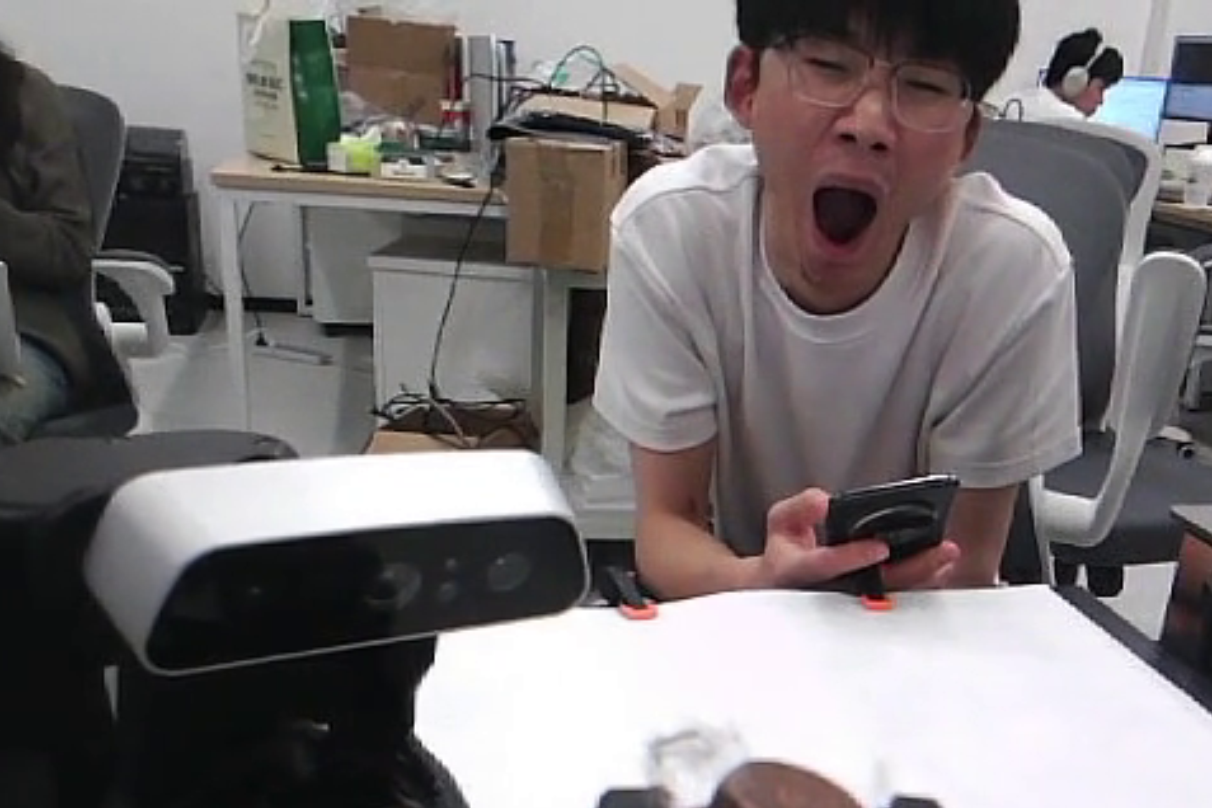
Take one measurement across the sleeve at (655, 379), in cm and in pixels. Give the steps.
Real size ≈ 14.4 cm
Edge pixels: (655, 265), (655, 448)
Size in pixels = 448 − 265 = 183 px
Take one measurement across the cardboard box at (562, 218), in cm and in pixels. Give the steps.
Real size ≈ 18.3 cm
Edge pixels: (560, 269), (567, 139)
Size in pixels = √((567 − 560)² + (269 − 139)²) = 130 px
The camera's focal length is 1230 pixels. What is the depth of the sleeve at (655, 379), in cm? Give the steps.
Distance from the camera = focal length × real size / size in pixels = 1230 × 14.4 / 183 = 96.8 cm
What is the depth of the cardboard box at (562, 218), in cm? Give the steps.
Distance from the camera = focal length × real size / size in pixels = 1230 × 18.3 / 130 = 173.1 cm
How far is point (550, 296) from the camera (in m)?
1.89
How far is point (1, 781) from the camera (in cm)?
21.4
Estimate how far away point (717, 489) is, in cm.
103.1
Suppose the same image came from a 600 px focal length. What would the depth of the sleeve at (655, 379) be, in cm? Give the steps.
Distance from the camera = focal length × real size / size in pixels = 600 × 14.4 / 183 = 47.2 cm
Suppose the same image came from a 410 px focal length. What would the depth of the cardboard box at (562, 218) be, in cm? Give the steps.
Distance from the camera = focal length × real size / size in pixels = 410 × 18.3 / 130 = 57.7 cm
